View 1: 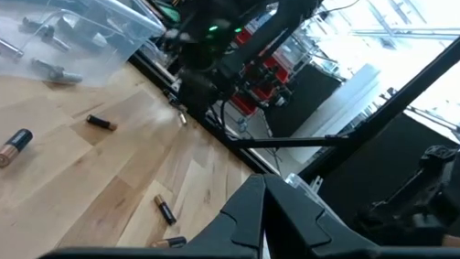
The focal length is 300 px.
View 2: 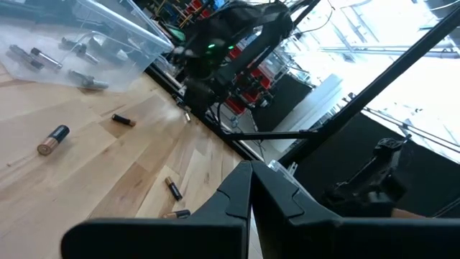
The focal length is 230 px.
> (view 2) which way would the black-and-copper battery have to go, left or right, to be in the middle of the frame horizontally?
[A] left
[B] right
B
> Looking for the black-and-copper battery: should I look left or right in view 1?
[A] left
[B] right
A
